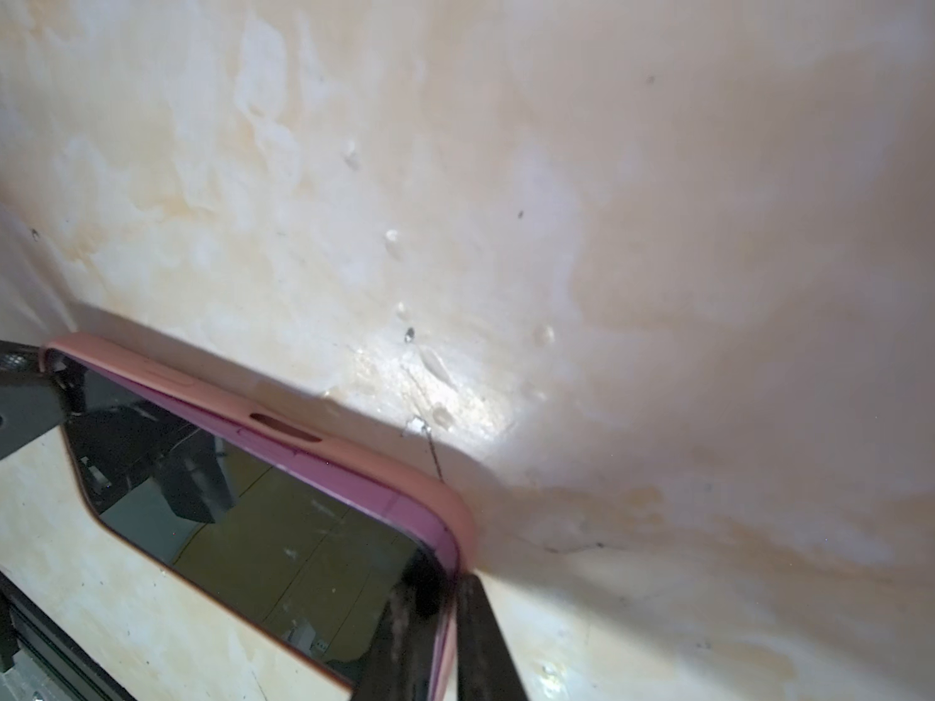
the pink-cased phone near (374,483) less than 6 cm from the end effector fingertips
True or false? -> true
